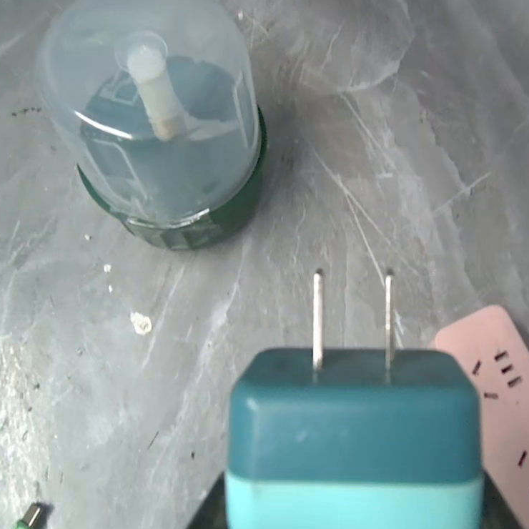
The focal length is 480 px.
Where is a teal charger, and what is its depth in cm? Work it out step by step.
Position in the image: (355, 439)
Edges: (226, 505), (482, 505)
Apparent size = 482 - 226 = 256 px
Physical size ~ 3.8 cm
Depth = focal length * physical size / apparent size = 480 * 3.8 / 256 = 7.1 cm
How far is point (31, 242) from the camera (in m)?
0.270
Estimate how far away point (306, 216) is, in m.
0.293
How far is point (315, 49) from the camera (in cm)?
34.7
